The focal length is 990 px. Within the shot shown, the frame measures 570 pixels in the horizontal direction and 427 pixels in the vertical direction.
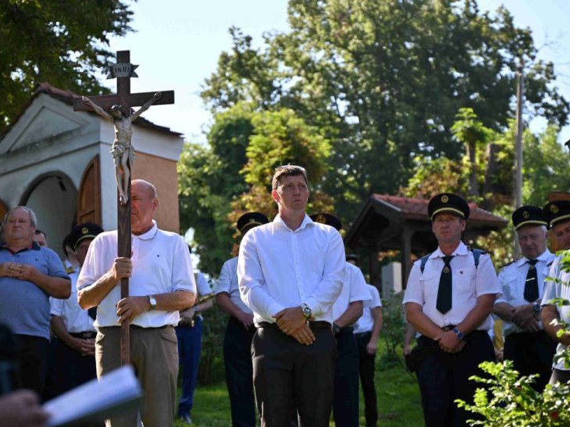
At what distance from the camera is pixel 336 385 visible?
9.33 metres

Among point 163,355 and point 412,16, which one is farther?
point 412,16

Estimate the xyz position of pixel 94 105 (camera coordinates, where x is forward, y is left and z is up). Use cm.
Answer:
(759, 147, 83)

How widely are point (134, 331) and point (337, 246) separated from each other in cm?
155

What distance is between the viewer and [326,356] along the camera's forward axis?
6.67m

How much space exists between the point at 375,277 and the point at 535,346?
16961 millimetres

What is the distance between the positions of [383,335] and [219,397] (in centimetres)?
390

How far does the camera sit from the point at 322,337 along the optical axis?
6712 millimetres

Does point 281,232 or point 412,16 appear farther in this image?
point 412,16

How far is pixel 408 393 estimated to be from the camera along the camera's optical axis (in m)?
14.2

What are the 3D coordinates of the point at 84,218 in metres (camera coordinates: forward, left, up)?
(14.01, 2.84, -0.08)

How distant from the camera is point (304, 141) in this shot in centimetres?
2721

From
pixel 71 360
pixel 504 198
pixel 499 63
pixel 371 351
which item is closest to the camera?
pixel 71 360

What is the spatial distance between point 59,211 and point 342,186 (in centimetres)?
3134

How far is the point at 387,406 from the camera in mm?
13210

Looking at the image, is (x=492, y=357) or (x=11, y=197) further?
(x=11, y=197)

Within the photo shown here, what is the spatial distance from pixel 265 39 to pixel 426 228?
95.2 feet

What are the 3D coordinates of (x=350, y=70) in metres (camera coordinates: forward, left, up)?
(50.21, -3.36, 7.28)

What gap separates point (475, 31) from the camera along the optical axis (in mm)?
49757

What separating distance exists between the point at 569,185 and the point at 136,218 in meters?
45.4

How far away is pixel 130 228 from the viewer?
22.3ft

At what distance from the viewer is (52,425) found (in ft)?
7.32

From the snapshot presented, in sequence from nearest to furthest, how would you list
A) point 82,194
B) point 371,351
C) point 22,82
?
point 371,351, point 82,194, point 22,82
